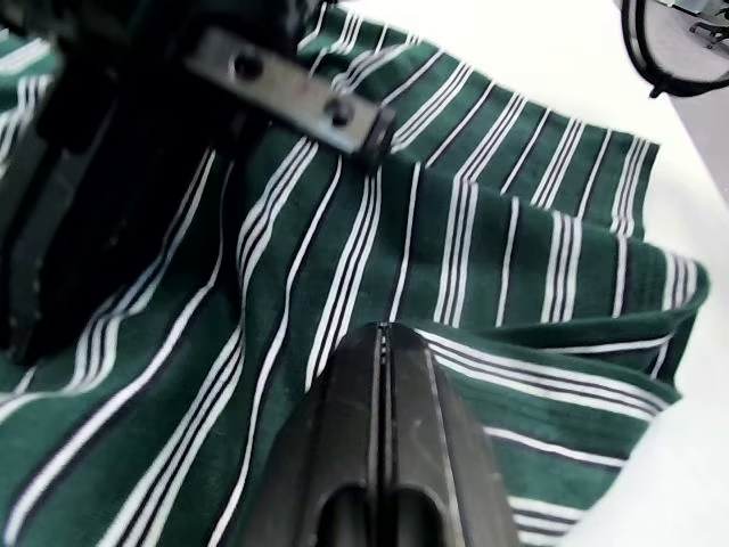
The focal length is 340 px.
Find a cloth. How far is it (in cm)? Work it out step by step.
Location: (492, 236)
Endpoints: (140, 276), (705, 276)
Size in the image = 705 − 140 = 565 px
True size ≈ 22.2 cm
Distance from the camera = focal length × true size ÷ size in the image = 340 × 22.2 ÷ 565 = 13.4 cm
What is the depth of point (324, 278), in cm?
11.8
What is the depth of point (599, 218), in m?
0.184
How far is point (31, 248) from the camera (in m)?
0.088
